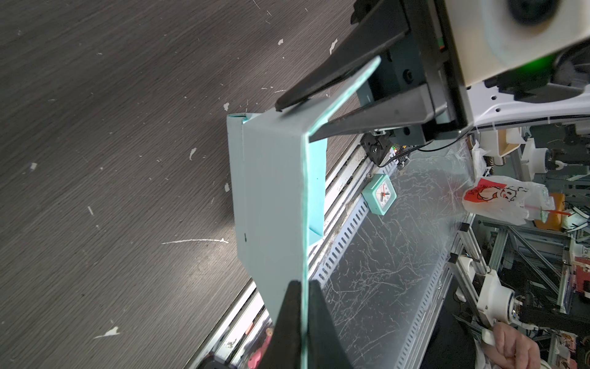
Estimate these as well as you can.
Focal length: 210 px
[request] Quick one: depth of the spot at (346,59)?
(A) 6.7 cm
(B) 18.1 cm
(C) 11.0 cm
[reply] C
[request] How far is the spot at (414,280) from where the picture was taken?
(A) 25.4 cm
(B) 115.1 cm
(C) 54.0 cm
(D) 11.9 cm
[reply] C
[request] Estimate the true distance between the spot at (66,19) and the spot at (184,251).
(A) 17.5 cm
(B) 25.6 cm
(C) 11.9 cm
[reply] B
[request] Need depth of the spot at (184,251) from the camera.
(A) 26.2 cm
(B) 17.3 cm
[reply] A
